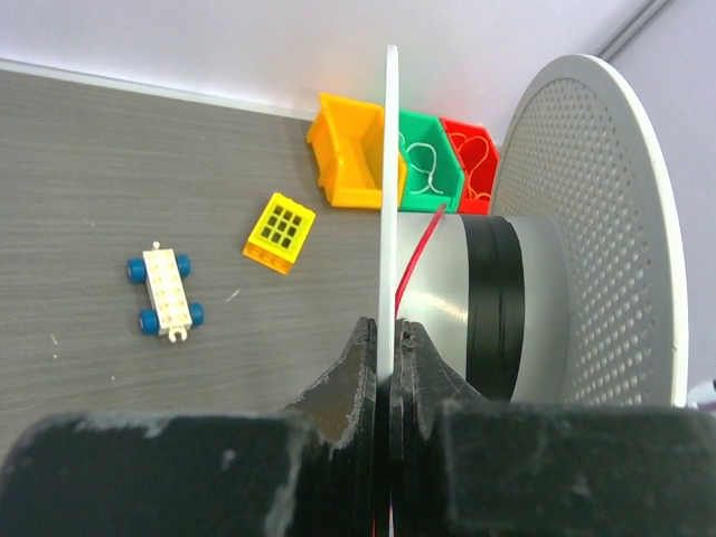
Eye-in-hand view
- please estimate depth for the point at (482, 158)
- 92.6 cm from the camera.
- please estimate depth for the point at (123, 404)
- 50.1 cm from the camera.
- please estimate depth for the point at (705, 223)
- 75.5 cm from the camera.
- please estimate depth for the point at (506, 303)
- 16.0 cm from the camera.
